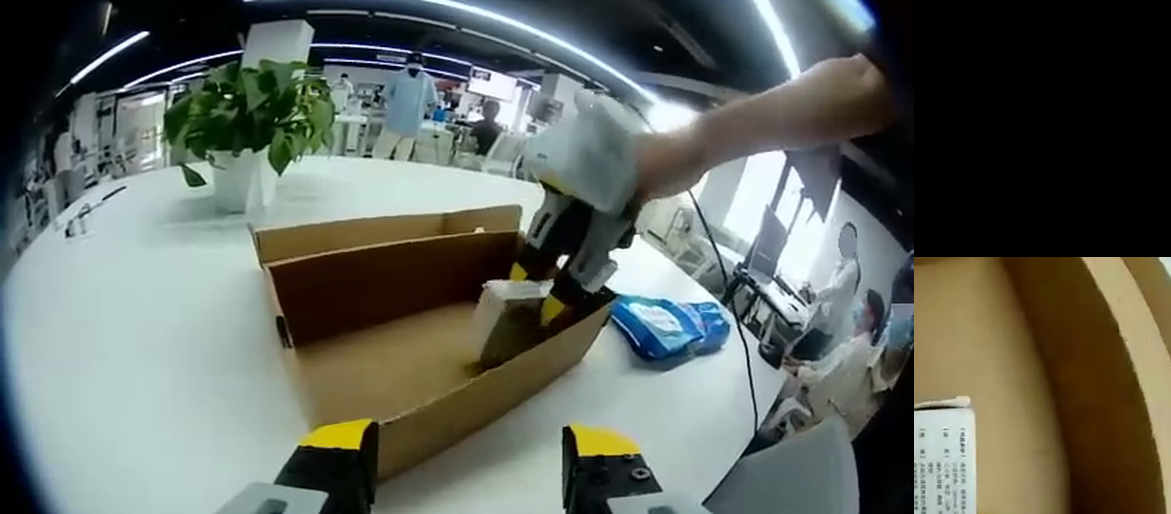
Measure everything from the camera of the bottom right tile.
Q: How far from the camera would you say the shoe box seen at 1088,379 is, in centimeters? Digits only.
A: 16.0
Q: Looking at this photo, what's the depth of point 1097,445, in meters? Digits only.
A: 0.159
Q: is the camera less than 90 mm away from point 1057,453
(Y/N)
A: N
